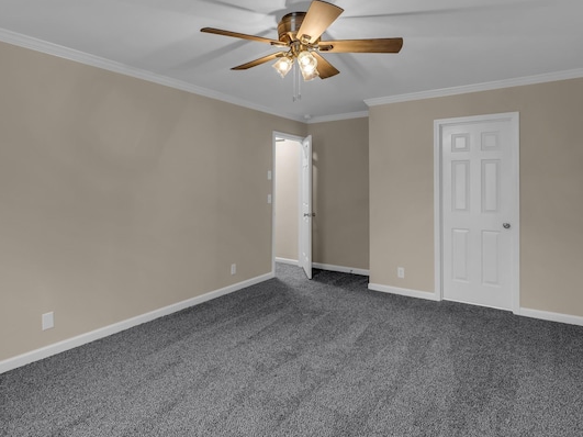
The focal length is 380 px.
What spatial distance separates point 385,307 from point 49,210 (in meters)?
3.23

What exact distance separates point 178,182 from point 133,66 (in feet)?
3.77

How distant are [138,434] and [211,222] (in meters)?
2.52

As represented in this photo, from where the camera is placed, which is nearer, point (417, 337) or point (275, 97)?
point (417, 337)

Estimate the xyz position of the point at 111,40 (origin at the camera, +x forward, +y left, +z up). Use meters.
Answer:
(2.70, 1.31, 1.30)

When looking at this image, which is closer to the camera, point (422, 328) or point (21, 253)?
point (21, 253)

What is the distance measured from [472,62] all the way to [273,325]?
9.43 ft

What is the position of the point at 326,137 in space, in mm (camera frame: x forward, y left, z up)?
(5651, -523, 1210)

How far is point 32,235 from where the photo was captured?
274cm

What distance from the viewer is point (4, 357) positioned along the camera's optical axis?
2.62 metres

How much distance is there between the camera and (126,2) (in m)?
2.16

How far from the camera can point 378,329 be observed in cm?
342

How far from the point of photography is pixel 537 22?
96.2 inches

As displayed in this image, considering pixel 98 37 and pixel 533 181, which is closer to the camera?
pixel 98 37

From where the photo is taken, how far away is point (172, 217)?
3.81 metres

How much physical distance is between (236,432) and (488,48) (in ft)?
10.3

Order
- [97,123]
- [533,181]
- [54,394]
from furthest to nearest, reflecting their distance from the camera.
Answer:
[533,181] > [97,123] > [54,394]

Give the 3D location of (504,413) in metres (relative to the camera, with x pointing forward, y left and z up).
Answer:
(2.19, -1.21, -1.11)

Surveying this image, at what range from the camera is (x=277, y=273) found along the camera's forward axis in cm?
550

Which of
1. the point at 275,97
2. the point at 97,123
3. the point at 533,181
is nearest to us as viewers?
the point at 97,123

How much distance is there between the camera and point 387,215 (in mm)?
4531

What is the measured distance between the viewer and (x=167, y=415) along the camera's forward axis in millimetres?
2137

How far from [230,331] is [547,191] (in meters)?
3.24
